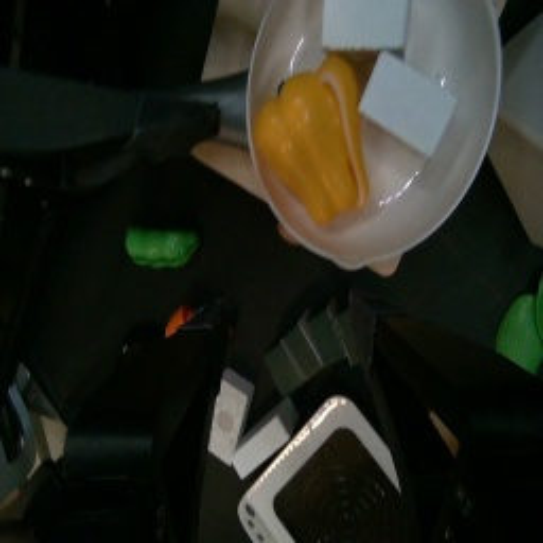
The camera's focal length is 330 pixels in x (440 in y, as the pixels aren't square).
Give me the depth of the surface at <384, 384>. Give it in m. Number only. 0.118
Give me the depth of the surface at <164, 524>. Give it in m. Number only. 0.077
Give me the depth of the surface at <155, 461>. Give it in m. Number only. 0.071
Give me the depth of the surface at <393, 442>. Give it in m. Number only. 0.109
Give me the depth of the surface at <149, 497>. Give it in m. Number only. 0.069
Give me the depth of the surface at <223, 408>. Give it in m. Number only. 0.335
